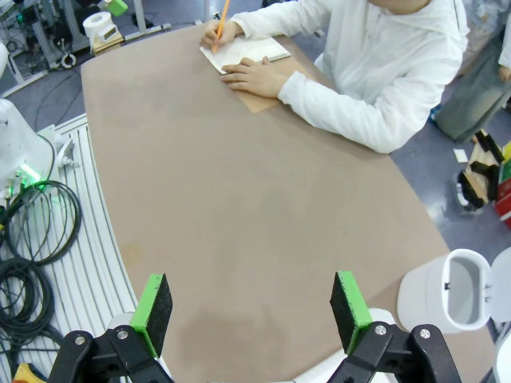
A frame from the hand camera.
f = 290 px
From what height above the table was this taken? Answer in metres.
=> 0.485m
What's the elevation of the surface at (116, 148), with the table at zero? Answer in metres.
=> 0.000m
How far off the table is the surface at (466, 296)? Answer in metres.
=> 0.070m
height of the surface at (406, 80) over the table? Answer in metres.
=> 0.143m
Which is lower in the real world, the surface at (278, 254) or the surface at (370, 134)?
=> The surface at (278, 254)
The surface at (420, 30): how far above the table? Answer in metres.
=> 0.242m
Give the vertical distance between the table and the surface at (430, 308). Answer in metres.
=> 0.103m
